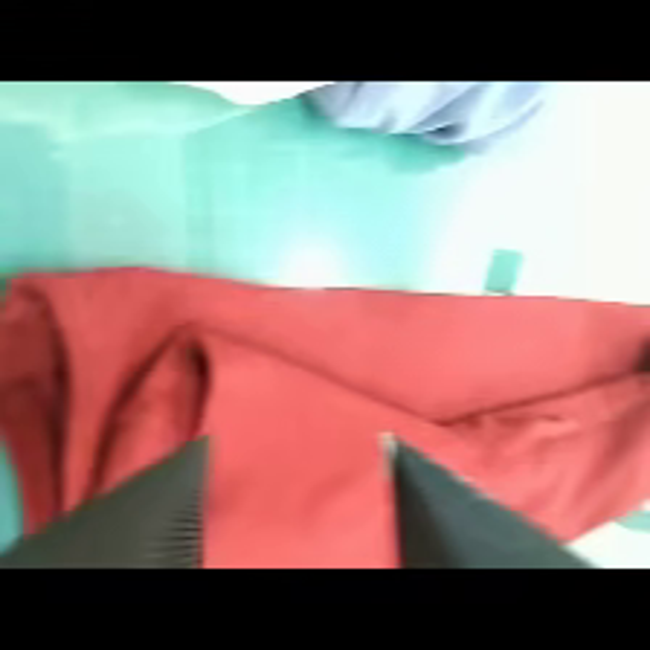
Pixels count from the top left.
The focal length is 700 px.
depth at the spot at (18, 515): 25 cm.
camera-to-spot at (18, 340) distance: 25 cm.
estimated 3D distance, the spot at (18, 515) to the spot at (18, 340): 6 cm.
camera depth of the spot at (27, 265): 25 cm.
